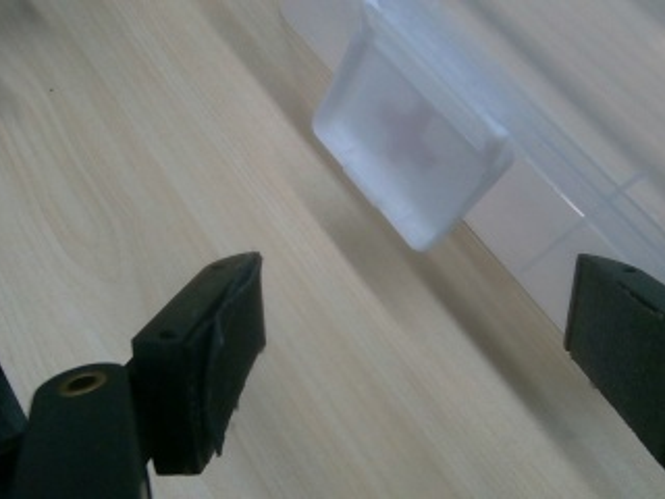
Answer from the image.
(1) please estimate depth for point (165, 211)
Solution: It's 23.4 cm away.
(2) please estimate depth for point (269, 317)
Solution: It's 21.4 cm away.
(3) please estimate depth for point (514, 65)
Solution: It's 23.3 cm away.
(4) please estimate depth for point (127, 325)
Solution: It's 22.0 cm away.
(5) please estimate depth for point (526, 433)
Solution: It's 18.7 cm away.
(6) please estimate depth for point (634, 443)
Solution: It's 18.0 cm away.
